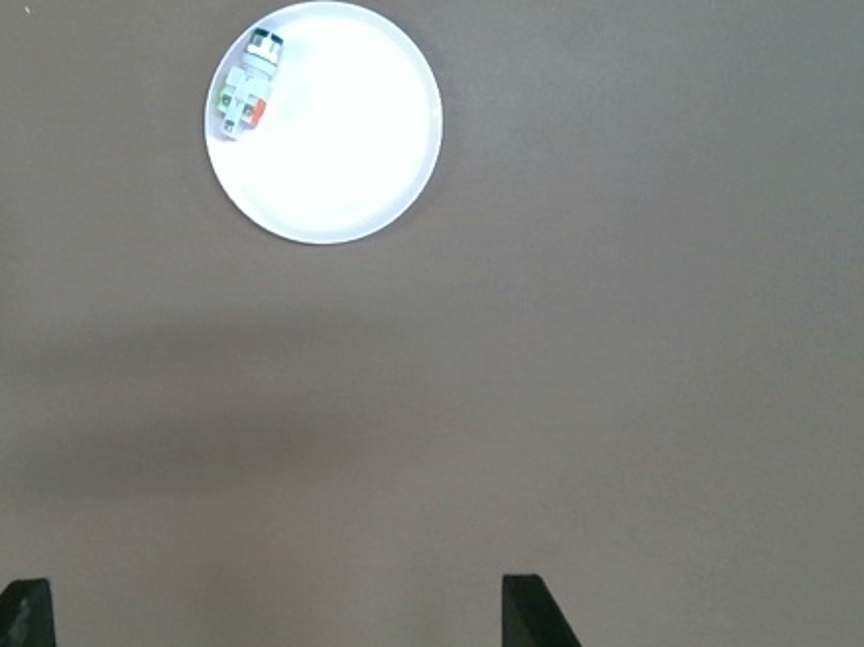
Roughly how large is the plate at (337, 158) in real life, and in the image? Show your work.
Actual size ≈ 18.3 cm
Edge pixels: (323, 2), (323, 242)
Size in pixels = 242 − 2 = 240 px
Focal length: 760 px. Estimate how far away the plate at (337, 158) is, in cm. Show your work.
Depth = focal length × actual size / size in pixels = 760 × 18.3 / 240 = 58.0 cm
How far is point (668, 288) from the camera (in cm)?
61.5
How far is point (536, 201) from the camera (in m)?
0.608
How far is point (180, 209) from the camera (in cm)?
62.1
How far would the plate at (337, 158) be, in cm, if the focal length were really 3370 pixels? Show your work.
Depth = focal length × actual size / size in pixels = 3370 × 18.3 / 240 = 257.0 cm
